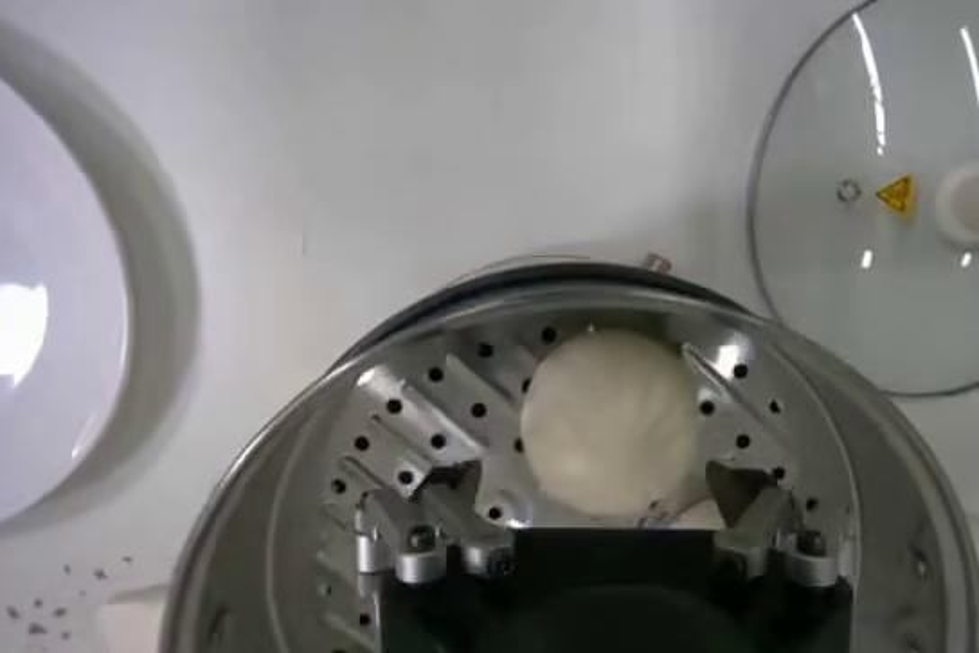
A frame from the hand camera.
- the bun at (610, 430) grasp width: 78 millimetres.
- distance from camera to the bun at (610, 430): 232 millimetres.
